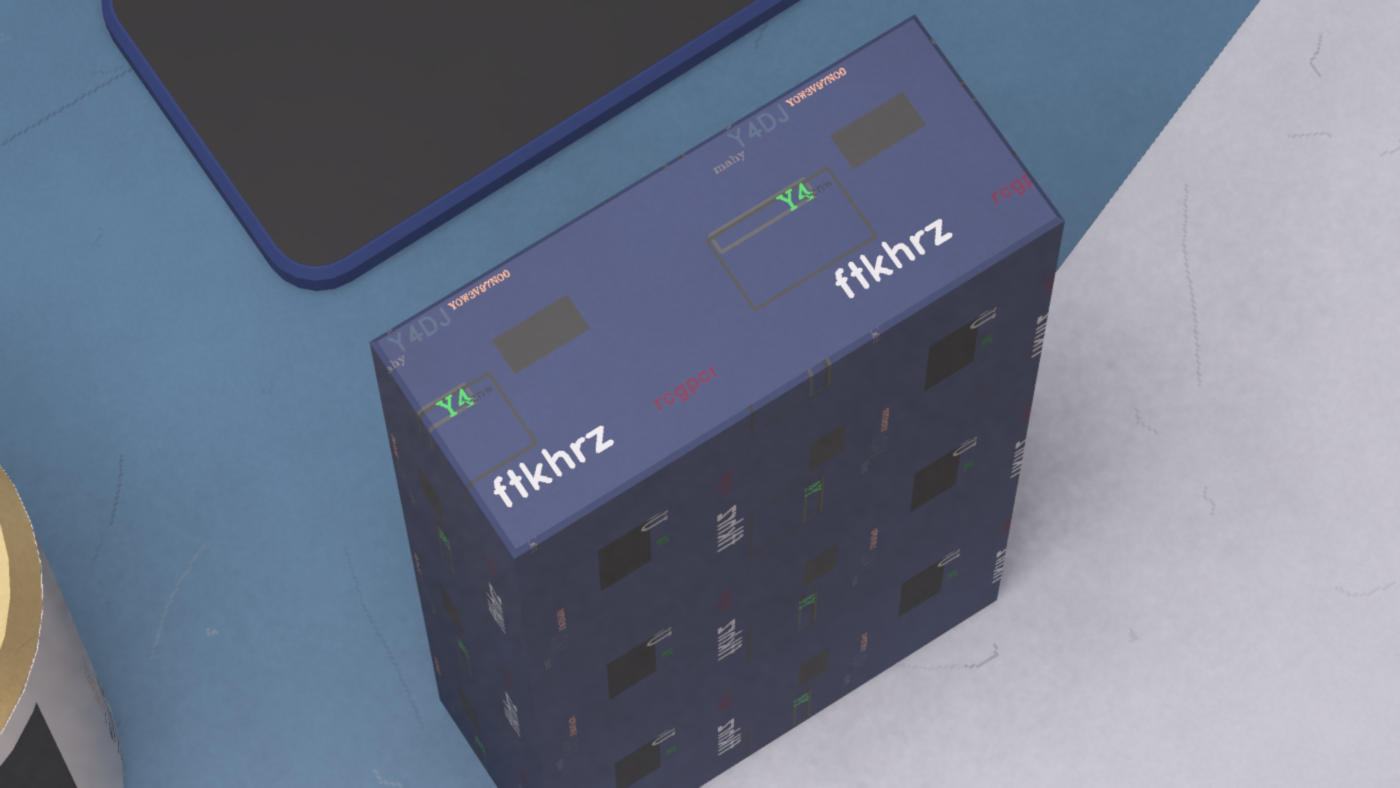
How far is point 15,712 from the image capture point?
0.699 metres

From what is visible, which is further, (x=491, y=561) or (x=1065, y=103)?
(x=1065, y=103)

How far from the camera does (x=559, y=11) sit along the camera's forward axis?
2.756 feet

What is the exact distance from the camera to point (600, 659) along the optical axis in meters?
0.700

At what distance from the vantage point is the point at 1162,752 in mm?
804

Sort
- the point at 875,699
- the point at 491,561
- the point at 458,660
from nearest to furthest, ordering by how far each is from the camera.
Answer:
1. the point at 491,561
2. the point at 458,660
3. the point at 875,699

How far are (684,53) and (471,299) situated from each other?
199 mm

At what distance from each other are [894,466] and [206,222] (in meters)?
0.178

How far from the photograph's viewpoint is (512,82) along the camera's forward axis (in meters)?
0.836

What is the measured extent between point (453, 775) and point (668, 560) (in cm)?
13.6

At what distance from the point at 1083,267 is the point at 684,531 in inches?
7.14

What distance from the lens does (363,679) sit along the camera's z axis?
2.651ft

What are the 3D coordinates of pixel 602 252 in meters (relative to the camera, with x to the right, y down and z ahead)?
(-0.013, -0.019, 0.649)

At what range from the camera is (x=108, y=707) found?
792mm

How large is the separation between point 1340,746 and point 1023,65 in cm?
13.2

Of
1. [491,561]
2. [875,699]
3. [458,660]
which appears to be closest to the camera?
[491,561]

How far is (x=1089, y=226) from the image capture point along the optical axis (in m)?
0.835

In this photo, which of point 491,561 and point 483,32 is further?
point 483,32

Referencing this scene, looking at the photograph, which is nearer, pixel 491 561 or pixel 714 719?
pixel 491 561

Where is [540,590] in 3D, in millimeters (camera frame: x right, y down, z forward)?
(-21, 26, 654)

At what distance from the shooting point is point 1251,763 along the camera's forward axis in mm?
803

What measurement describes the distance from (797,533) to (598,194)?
14.7 centimetres

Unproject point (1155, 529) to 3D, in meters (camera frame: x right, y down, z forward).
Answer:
(0.077, 0.023, 0.817)
